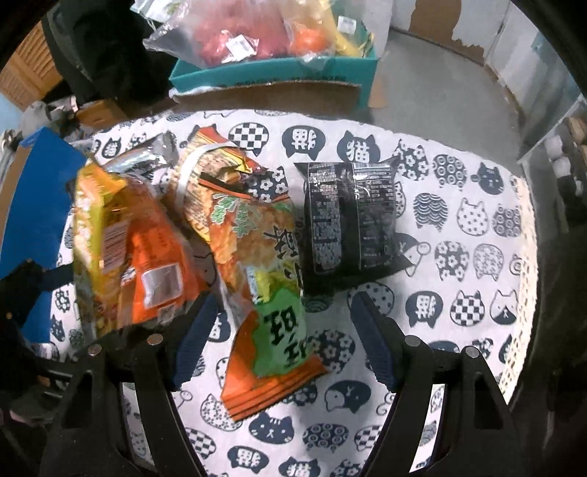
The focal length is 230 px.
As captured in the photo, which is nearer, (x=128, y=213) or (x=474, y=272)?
(x=128, y=213)

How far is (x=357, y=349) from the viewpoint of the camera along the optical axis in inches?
6.44

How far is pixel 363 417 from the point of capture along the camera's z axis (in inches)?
5.66

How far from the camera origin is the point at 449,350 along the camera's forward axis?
0.14m

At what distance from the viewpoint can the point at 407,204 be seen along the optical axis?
0.18 meters

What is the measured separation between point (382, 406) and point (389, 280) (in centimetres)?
11.7

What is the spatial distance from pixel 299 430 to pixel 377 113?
825mm

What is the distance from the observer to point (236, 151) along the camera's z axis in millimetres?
165

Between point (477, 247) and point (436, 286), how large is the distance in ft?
0.20

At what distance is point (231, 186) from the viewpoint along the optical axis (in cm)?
15.6

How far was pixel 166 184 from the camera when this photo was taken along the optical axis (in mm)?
211

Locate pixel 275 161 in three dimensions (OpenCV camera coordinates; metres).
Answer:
(-0.008, -0.069, 0.197)

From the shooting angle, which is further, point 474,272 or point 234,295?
point 474,272

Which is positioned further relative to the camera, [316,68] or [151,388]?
[316,68]

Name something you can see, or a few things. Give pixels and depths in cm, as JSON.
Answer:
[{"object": "cat-print cloth", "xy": [459, 206], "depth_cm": 16.7}, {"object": "black packet", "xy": [352, 217], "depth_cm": 15.9}, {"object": "orange-and-green bag", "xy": [264, 279], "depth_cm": 12.7}]

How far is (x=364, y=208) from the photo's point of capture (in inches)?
6.16

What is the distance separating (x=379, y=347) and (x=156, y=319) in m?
0.12

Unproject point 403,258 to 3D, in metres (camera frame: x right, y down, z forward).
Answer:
(0.092, 0.016, 0.157)
